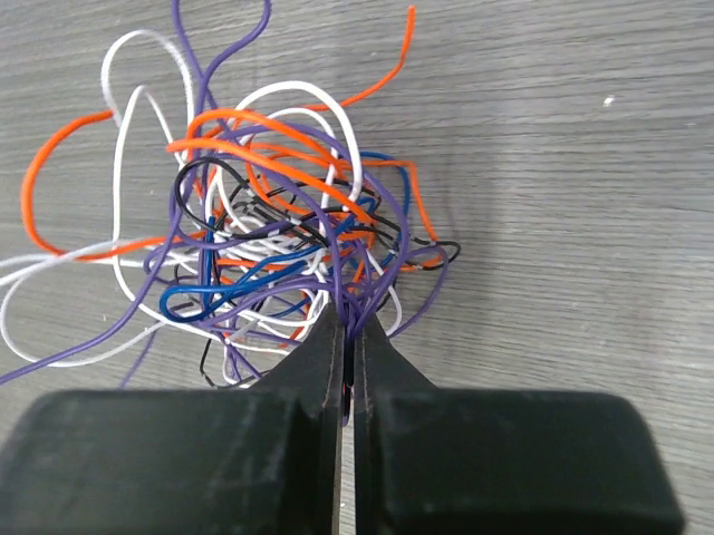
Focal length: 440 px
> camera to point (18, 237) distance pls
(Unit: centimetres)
It's roughly 28.8cm from the lens.
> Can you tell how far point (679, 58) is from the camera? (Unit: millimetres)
142mm or so.
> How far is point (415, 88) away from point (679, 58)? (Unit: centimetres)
Somewhere around 8.9cm.
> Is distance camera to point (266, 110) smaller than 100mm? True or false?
False.
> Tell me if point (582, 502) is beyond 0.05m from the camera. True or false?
False.
